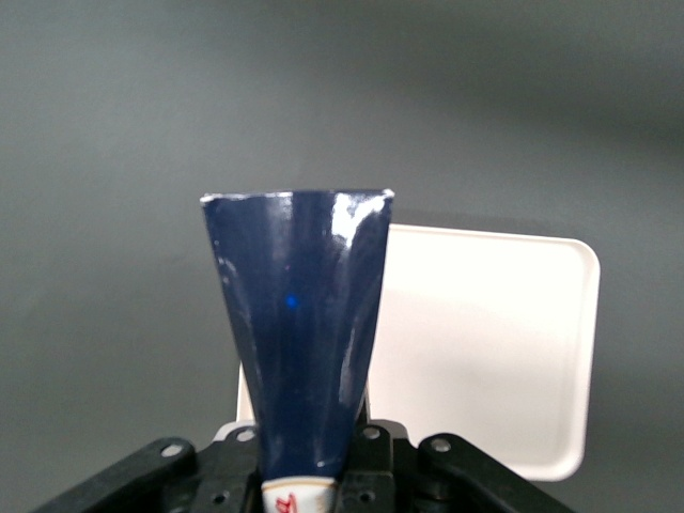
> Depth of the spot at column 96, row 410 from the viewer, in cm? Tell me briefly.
The camera is 40.1 cm from the spot at column 96, row 410.
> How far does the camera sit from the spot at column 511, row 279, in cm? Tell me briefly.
Depth: 42.7 cm.
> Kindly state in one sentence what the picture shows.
The picture shows a black gripper with a glossy dark blue, tapered object in front of a white tray on a grey surface.
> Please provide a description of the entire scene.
A black gripper is positioned at the bottom of the view, with a glossy dark blue, tapered object between its jaws. The lower end of that object is white with a red marking. Behind it, a white rectangular tray with rounded corners lies on a plain grey surface.
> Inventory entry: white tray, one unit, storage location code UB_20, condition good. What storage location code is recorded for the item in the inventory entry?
UB_20
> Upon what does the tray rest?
The tray rests on a plain grey surface.
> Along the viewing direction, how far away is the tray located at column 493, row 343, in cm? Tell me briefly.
43.0 cm, roughly.
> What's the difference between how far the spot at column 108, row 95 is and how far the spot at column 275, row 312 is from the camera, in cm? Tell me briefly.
Something like 29.6 cm.
